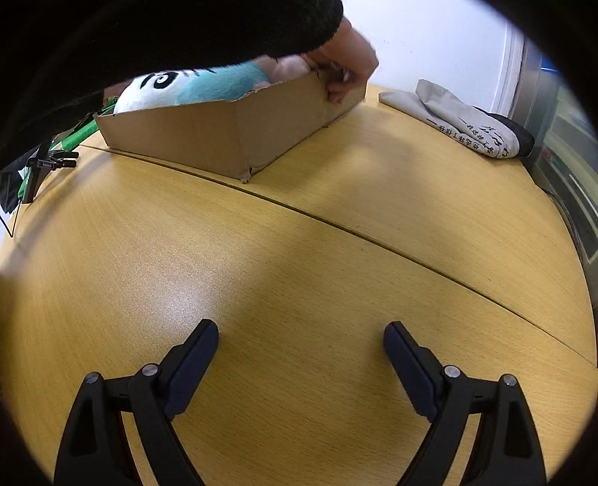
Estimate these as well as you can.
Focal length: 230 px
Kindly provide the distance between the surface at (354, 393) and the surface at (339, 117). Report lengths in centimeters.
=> 36.7
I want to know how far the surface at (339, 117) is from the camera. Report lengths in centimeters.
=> 31.6
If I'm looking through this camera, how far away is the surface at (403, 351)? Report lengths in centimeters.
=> 8.7
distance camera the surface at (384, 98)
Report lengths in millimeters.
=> 405
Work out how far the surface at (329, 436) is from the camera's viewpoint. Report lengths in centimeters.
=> 8.3
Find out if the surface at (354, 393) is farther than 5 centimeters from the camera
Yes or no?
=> Yes
